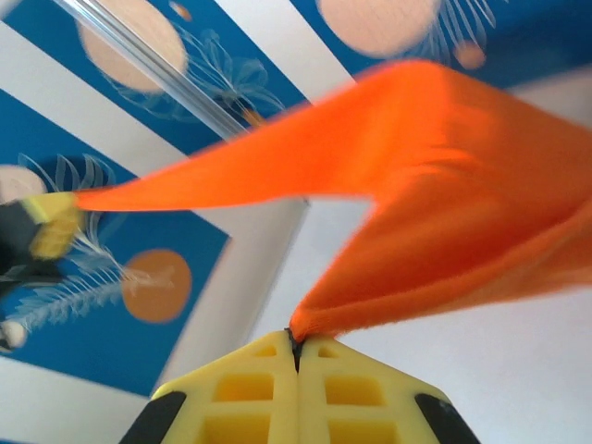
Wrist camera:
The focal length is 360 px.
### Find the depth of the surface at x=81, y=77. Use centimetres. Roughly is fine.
72 centimetres

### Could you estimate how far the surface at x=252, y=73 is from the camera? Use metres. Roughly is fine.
0.74 metres

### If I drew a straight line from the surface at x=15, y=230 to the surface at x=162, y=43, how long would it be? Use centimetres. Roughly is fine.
55 centimetres

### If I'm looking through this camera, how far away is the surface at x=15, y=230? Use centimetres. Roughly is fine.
33 centimetres

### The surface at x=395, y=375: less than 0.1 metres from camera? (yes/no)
Yes

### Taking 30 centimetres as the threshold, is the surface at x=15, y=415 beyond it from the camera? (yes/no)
Yes

